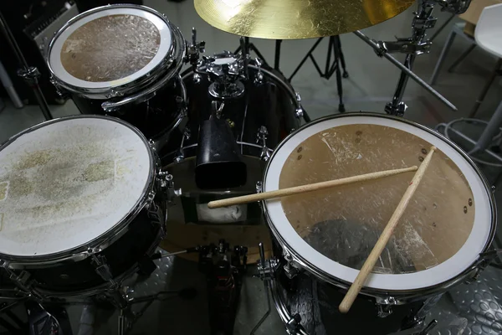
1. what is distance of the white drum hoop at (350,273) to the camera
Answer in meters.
0.714 m
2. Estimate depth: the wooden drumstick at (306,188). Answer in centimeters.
81.2 cm
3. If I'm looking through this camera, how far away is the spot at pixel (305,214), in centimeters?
81.8 cm
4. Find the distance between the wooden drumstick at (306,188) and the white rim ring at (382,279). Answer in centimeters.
20.7 cm
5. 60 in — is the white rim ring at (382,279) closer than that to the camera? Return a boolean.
true
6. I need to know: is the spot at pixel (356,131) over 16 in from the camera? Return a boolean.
true
